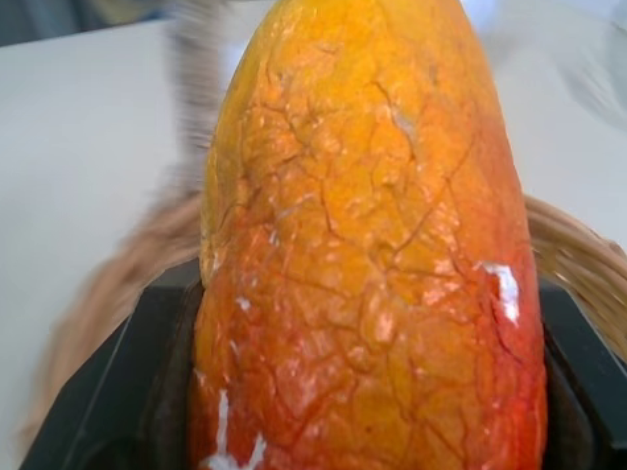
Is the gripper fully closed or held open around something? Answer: Held open around something
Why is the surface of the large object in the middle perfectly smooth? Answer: It isn't smooth; its surface is wrinkled and creased.
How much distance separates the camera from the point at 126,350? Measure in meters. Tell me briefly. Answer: About 0.062 metres.
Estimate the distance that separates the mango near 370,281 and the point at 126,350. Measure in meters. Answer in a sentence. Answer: The distance is about 0.030 metres.
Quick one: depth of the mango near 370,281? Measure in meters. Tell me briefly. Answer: Estimated at 0.057 metres.
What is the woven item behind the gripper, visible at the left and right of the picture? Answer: A wicker basket
